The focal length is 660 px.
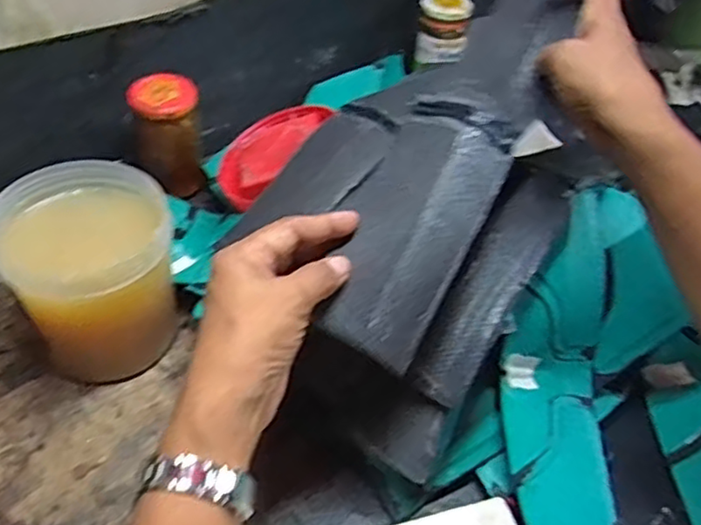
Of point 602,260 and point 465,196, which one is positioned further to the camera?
point 602,260

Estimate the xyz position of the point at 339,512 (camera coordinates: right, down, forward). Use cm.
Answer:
(-0.8, 17.3, 45.7)

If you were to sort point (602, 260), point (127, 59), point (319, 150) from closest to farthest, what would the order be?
point (602, 260)
point (319, 150)
point (127, 59)

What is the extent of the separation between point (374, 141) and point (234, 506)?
325 mm

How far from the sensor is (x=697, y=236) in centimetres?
38.5

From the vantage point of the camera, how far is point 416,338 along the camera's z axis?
0.39 m

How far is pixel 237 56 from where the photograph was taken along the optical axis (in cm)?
72.0

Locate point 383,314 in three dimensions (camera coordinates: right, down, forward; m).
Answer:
(0.019, 0.031, 0.389)

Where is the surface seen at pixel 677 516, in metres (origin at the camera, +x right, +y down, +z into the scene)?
(0.235, 0.183, 0.475)

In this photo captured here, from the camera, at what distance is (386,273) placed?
0.40 metres

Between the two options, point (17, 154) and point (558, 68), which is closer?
point (558, 68)

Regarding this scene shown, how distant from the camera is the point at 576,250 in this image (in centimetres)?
48.6

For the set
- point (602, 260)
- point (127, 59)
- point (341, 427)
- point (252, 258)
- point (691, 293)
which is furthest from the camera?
point (127, 59)

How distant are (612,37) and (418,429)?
10.88 inches

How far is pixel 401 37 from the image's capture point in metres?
0.82

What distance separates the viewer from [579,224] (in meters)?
0.50

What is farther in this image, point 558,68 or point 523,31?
point 523,31

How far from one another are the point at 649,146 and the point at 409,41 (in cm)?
49.2

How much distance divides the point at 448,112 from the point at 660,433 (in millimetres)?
304

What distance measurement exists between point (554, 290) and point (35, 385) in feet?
1.32

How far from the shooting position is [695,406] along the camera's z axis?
0.53m

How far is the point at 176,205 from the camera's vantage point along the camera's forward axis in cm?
62.9

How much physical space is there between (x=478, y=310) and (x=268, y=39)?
0.44 m
